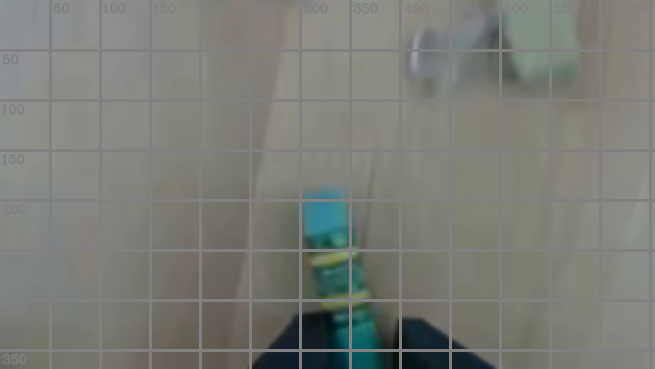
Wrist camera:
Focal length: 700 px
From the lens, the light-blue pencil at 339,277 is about 80mm away.
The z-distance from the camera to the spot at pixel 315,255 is 80mm.
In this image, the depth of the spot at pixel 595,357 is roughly 85mm.
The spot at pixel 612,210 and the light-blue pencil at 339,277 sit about 34mm from each other.
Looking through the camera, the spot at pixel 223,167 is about 81mm away.
